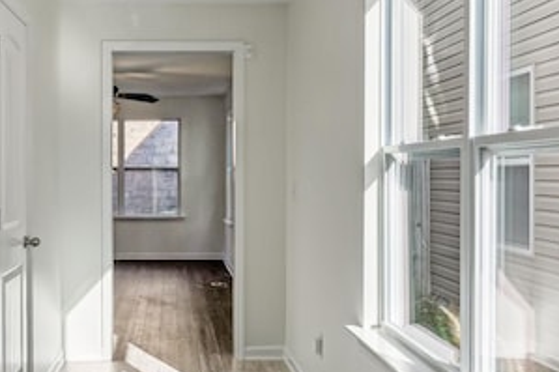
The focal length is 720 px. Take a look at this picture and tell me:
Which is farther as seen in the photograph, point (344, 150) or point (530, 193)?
point (344, 150)

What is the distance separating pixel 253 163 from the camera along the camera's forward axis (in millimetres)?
4956

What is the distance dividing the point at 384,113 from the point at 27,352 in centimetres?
213

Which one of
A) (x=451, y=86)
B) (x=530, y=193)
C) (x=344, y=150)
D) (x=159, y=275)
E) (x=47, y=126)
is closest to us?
(x=530, y=193)

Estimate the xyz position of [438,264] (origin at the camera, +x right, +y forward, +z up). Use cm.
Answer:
(54, 256, -27)

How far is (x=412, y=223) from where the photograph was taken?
9.33ft

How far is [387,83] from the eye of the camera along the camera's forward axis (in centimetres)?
303

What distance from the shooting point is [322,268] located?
154 inches

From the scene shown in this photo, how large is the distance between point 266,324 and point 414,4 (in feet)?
9.19

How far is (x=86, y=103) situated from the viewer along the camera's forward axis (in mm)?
4698

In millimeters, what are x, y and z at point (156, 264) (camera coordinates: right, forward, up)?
(-1730, 9964, -1098)

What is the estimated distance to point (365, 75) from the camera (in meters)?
3.03

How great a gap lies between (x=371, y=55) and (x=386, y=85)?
14cm

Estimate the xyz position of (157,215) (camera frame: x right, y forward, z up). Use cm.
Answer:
(-178, 1041, -44)

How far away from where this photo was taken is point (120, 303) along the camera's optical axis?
6831mm

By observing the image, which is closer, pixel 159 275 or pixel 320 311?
pixel 320 311

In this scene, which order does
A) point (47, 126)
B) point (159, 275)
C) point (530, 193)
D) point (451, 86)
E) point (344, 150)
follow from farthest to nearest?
point (159, 275)
point (47, 126)
point (344, 150)
point (451, 86)
point (530, 193)

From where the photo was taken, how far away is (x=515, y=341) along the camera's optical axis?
1.99 m

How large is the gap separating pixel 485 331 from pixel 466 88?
2.31 ft

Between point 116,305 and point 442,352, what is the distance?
187 inches

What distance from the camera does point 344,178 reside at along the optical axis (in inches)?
133

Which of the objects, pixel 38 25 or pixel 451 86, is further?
pixel 38 25

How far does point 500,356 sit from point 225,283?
6.41 meters
